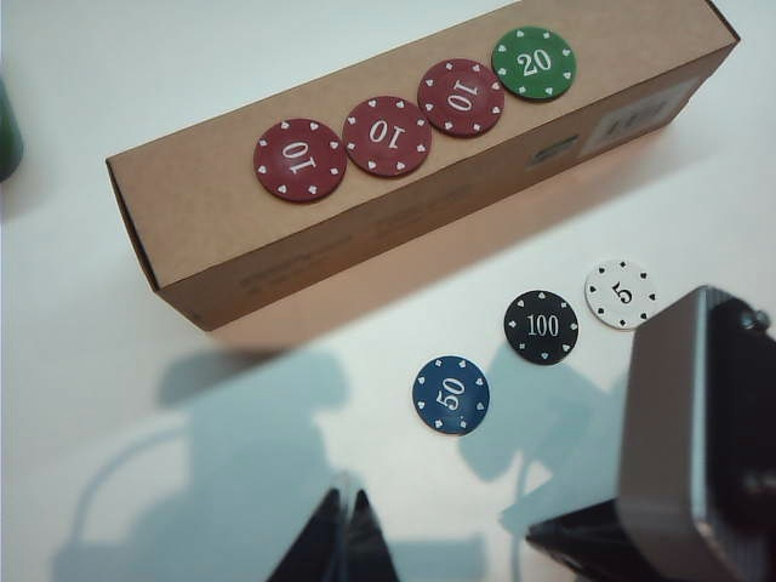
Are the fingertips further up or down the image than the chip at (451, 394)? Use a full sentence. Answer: The fingertips are further down in the image.
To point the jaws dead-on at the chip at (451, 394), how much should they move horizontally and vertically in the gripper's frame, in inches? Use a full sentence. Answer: The sideways and vertical offset from the gripper's axis to the chip at (451, 394) is 1.4 in right and 3.9 in down.
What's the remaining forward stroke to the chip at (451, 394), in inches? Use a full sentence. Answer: In the pointing direction, the distance still to close between the jaws and the chip at (451, 394) is 6.0 in.
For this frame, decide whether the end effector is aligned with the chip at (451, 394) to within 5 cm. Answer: No.
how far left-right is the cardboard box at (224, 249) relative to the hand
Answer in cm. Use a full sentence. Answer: The off-center distance of the cardboard box at (224, 249) from the gripper centerline is 6.2 cm left.
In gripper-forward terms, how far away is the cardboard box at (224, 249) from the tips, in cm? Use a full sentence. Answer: The forward distance from the fingertips along the approach axis to the cardboard box at (224, 249) is 13.8 cm.
